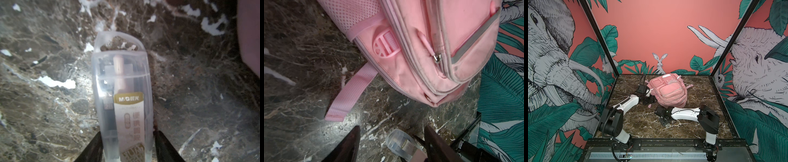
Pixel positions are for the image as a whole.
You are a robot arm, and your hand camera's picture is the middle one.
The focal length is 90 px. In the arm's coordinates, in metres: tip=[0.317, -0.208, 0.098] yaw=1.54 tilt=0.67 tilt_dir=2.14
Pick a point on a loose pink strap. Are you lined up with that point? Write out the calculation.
Loose pink strap: at (349, 95)
Going straight down, the gripper lands at: (364, 103)
Error right in the image ≈ -0.028 m
Error up in the image ≈ 0.025 m
Image right, in the arm's axes = (cos(yaw), sin(yaw)) = (cos(1.54), sin(1.54)) = (0.031, 1.000)
Image up, in the arm's axes = (-sin(yaw), cos(yaw)) = (-1.000, 0.031)
Move = error right × image right + error up × image up = -0.028 × (0.031, 1.000) + 0.025 × (-1.000, 0.031) = (-0.026, -0.027) m
Target = tip + move = (0.317, -0.208) + (-0.026, -0.027) = (0.291, -0.235) m
Length of the move = √((-0.026)² + (-0.027)²) = 0.037 m
Lined up (within 0.02 m)? 0.037 ≥ 0.02, so no
